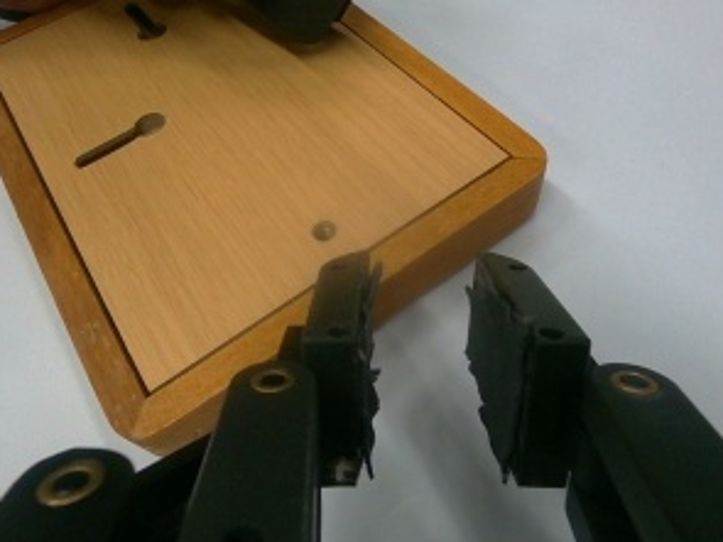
(1) which of the surface at <278, 271> and the surface at <194, 165> does the camera see from farther away
Solution: surface at <194, 165>
(2) camera to the surface at <540, 15> distance pls
Answer in centimeters. Leave out the unit.
Solution: 19.8
(3) I want to know how far the surface at <702, 96> is from the camera. Answer in centimeters. Leave out the unit.
Solution: 16.7
(4) What's the distance from my viewpoint to the surface at <290, 77> in centimeters? Leave out the unit.
Solution: 16.6
(5) Is the surface at <599, 175> in excess of 9 cm from the lens? Return a boolean.
Solution: True
(6) Give me the range from the camera to the surface at <488, 57>. Answer in centimeters. Leave out the unit.
Solution: 18.9
